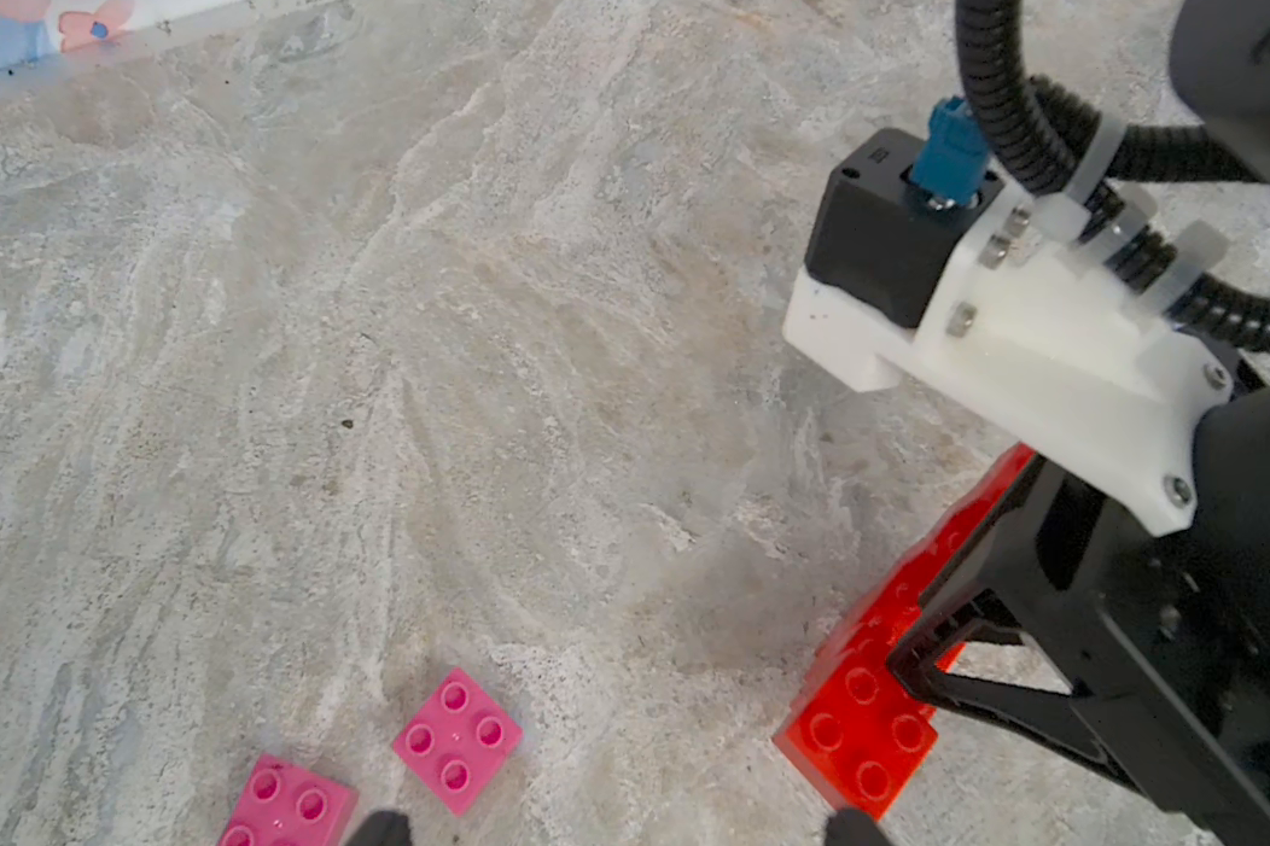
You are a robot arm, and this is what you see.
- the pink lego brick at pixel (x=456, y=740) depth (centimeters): 26.9
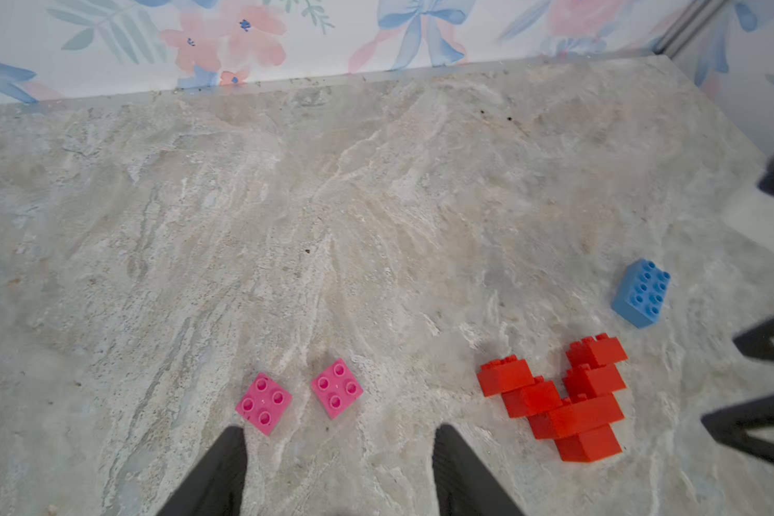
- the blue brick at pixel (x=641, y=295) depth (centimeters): 35.6
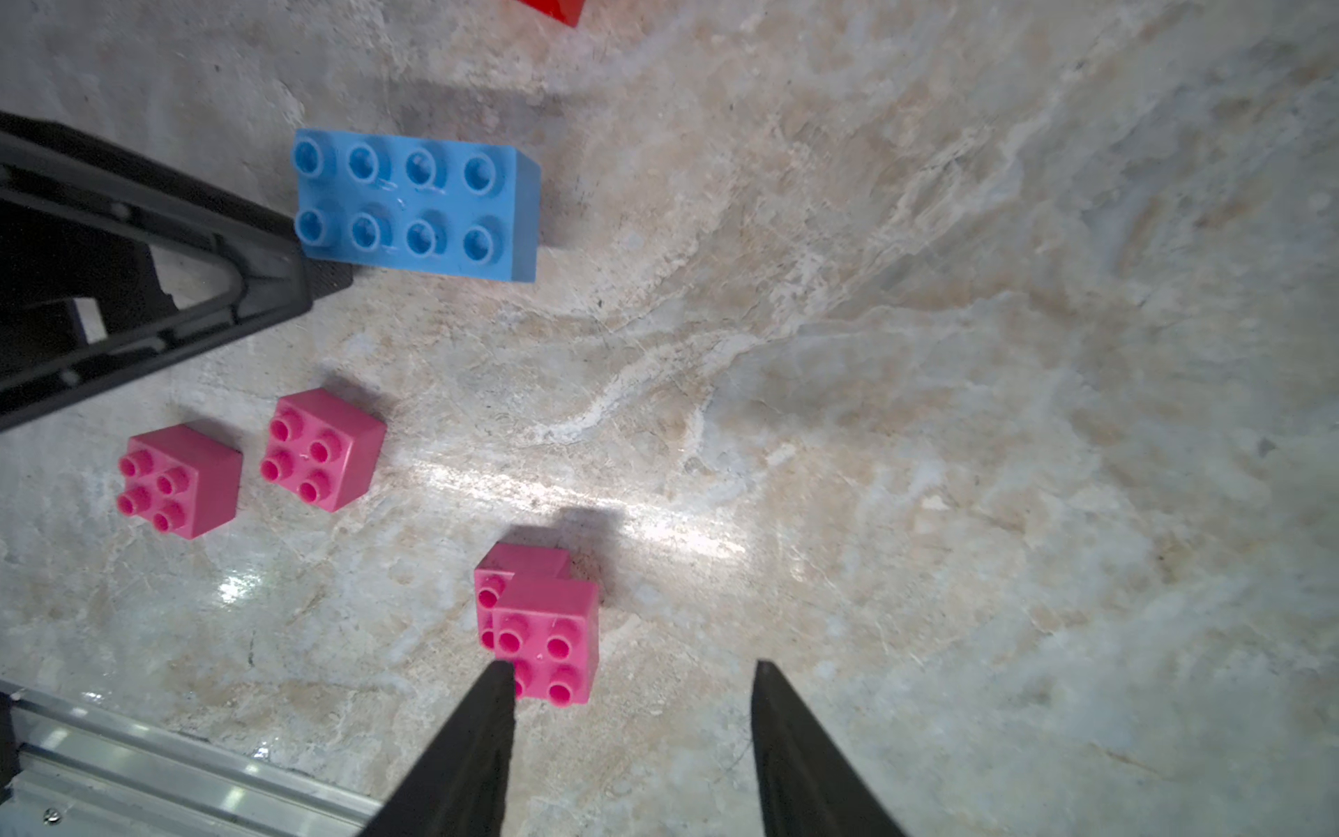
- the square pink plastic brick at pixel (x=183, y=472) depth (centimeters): 18.4
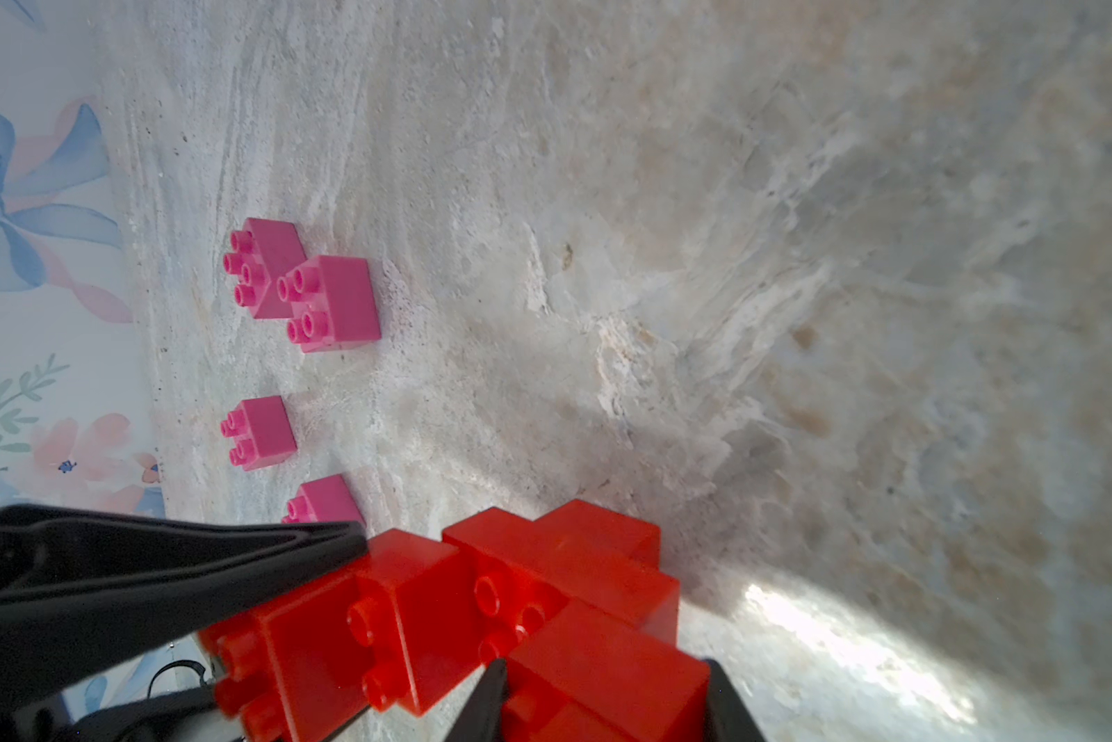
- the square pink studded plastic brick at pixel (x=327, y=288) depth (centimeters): 18.1
